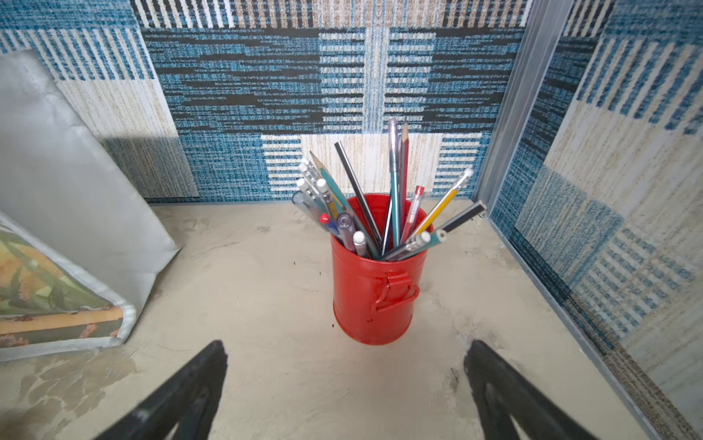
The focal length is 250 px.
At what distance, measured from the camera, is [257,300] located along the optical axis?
294 mm

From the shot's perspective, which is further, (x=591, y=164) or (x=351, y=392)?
(x=591, y=164)

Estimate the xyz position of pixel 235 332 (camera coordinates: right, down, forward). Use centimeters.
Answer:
(-12.0, 11.3, 26.3)

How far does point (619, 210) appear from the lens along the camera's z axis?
266 mm

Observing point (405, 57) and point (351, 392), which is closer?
point (351, 392)

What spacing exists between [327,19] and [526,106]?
325 millimetres

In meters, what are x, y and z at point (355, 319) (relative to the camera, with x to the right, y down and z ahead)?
(0.008, 0.091, 0.238)

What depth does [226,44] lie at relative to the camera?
0.359 meters

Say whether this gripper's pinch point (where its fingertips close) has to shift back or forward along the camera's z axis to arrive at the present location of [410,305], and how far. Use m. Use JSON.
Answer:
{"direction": "forward", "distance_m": 0.141}

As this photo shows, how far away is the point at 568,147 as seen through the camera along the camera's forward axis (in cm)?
32.3

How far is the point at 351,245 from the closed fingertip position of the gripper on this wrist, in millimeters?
86

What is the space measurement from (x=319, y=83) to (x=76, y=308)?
38.9cm

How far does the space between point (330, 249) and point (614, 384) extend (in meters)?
0.352

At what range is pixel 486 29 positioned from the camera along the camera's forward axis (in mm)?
358

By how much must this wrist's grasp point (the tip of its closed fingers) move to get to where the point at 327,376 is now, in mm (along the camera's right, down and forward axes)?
(-20, 86, 135)

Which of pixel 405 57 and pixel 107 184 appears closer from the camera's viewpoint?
pixel 107 184

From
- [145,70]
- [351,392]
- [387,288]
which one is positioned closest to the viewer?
[387,288]

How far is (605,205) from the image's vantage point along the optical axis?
279 millimetres

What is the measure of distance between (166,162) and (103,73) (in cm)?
13.9

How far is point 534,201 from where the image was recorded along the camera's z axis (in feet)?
1.247

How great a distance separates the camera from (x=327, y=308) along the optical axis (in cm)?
28.5

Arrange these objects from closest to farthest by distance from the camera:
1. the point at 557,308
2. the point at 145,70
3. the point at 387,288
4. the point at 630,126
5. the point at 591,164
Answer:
the point at 387,288
the point at 630,126
the point at 591,164
the point at 557,308
the point at 145,70

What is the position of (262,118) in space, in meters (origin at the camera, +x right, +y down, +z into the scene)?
(-0.143, -0.157, 0.415)

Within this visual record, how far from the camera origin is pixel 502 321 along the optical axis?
0.273m

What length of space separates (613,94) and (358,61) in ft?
1.016

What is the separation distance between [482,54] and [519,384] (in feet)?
1.434

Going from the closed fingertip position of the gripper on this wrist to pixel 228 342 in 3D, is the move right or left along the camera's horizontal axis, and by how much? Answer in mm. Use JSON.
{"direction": "left", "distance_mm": 124}
